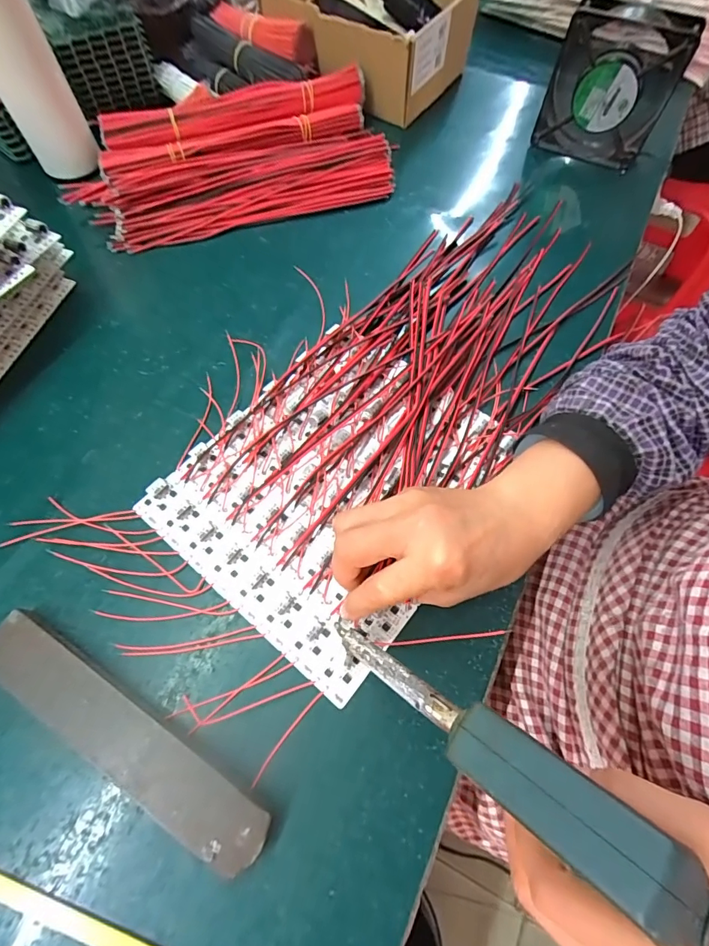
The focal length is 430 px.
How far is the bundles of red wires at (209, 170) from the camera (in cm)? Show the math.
Edge pixels: (63, 200), (385, 136)
Physical size ≈ 35.9 cm
Size in pixels = sqrt((385 - 63)^2 + (200 - 136)^2) = 328 px
Depth = focal length * physical size / size in pixels = 430 * 35.9 / 328 = 47.1 cm
